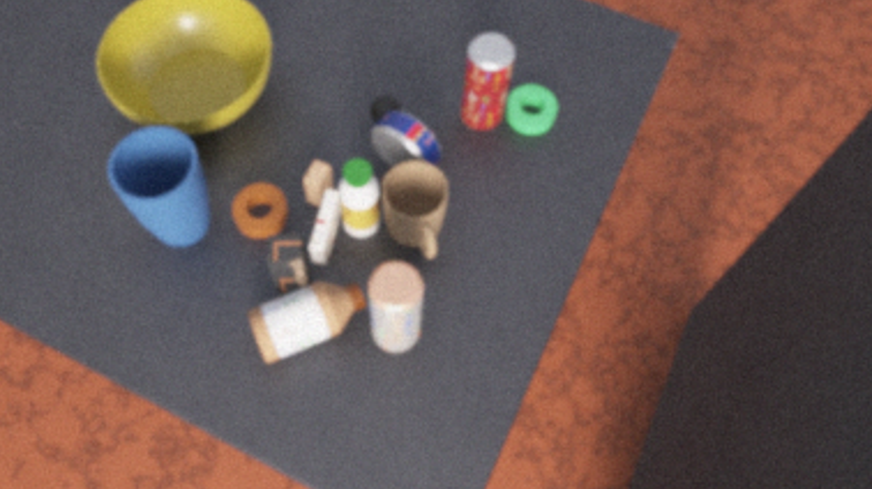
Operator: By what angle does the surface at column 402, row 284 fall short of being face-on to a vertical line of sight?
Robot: Roughly 1 degree.
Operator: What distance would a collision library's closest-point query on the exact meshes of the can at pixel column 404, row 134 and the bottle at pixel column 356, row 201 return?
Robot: Roughly 5.7 cm.
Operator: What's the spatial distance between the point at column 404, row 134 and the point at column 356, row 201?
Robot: Roughly 10.3 cm.
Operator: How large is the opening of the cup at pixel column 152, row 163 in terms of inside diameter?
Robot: Roughly 8.4 cm.
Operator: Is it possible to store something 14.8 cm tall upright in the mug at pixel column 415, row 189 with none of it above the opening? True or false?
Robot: False.
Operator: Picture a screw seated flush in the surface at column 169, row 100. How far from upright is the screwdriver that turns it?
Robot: Roughly 0 degrees.
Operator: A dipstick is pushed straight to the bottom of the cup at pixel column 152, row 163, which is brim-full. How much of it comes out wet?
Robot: Roughly 13.2 cm.
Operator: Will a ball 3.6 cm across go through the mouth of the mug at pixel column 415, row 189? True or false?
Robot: True.
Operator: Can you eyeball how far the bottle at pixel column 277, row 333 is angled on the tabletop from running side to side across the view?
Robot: Roughly 25 degrees.
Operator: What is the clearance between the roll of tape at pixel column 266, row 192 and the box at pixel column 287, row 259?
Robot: Roughly 4.4 cm.
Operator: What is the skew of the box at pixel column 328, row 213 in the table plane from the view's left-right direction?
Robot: Roughly 79 degrees.
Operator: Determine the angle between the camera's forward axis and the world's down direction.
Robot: Roughly 25 degrees.
